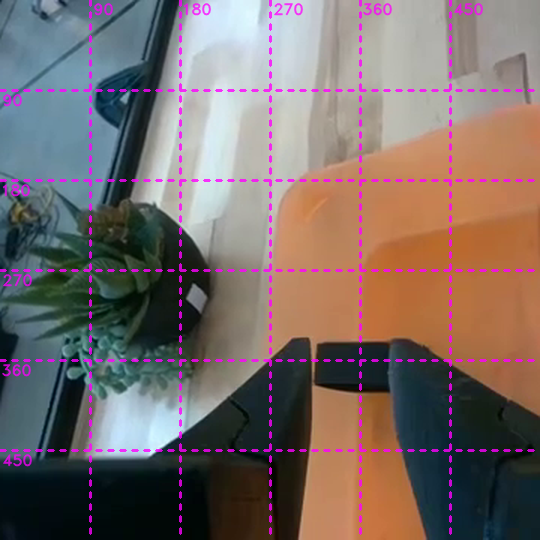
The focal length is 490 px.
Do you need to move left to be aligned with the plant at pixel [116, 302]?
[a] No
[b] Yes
b
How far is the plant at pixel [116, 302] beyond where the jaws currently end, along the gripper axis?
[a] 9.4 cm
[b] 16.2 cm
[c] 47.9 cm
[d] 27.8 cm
b
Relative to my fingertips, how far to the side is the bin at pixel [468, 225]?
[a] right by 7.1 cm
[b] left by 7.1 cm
a
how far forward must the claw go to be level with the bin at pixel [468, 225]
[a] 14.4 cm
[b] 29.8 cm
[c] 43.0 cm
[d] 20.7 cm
a
